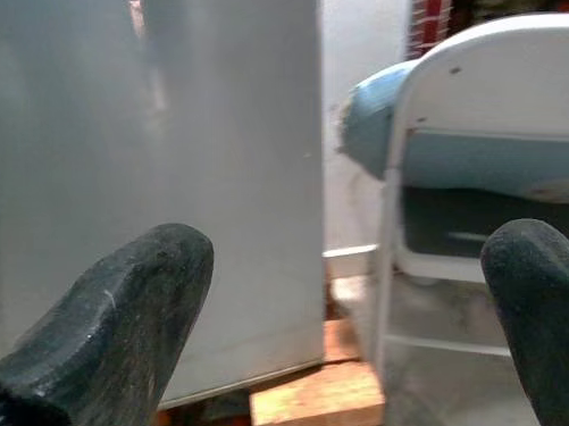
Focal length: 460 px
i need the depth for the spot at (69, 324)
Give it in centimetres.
6 cm from the camera.
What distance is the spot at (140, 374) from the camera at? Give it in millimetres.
It's roughly 72 mm from the lens.
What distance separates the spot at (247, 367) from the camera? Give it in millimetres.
About 688 mm.
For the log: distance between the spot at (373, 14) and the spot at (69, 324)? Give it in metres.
Estimated: 0.87 m.
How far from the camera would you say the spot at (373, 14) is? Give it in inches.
That's 33 in.
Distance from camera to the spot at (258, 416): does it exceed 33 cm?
yes
